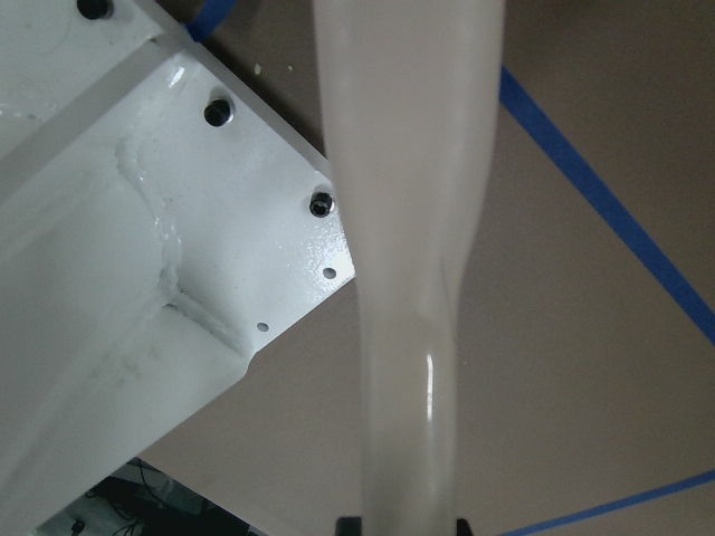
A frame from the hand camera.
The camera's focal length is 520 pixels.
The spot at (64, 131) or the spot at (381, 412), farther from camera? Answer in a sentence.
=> That would be the spot at (64, 131).
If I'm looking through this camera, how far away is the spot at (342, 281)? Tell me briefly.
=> Depth: 0.267 metres.
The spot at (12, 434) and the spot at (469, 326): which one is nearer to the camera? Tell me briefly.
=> Closer: the spot at (12, 434)
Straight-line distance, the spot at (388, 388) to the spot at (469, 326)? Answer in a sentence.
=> The distance is about 0.161 metres.
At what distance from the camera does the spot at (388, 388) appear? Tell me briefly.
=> Maybe 0.135 metres.
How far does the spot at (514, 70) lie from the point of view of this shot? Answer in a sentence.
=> The depth is 0.207 metres.
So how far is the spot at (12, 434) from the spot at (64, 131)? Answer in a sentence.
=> The distance is about 0.112 metres.
